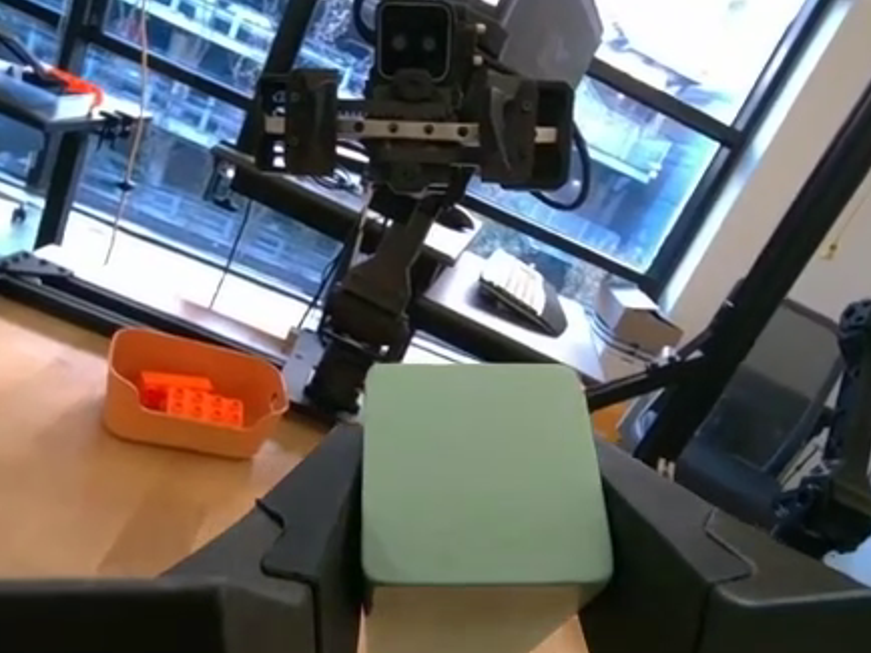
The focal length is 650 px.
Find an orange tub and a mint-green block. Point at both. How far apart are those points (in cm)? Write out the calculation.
Orange tub: at (243, 376), depth: about 62.6 cm
Mint-green block: at (484, 509), depth: about 8.0 cm
Difference across the image: about 16.8 cm
Depth difference = 62.6 - 8.0 = 54.6 cm
Distance = sqrt(difference across the image^2 + depth difference^2) = sqrt(16.8^2 + 54.6^2) = 57.1 cm
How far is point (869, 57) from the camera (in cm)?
292.9
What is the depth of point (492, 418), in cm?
8.6
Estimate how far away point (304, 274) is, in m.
3.262
